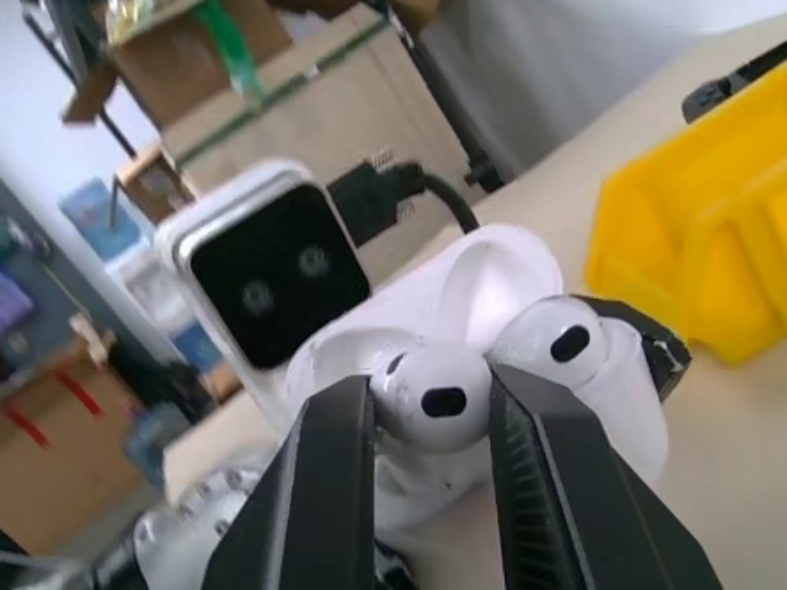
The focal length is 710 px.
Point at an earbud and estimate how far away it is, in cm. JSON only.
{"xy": [432, 386], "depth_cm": 9.6}
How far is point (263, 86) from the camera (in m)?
1.021
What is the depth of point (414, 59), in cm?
107.8
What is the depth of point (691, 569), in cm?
6.3
